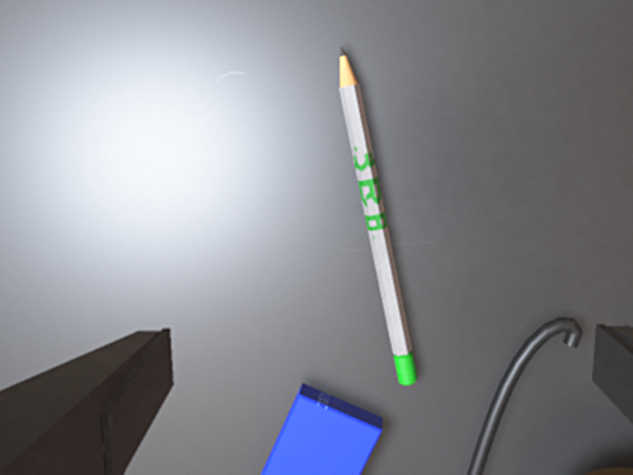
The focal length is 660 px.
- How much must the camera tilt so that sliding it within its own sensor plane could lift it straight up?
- 77°
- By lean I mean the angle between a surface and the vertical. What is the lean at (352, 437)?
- 90°
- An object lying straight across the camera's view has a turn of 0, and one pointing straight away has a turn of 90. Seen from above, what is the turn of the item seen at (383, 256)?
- 78°
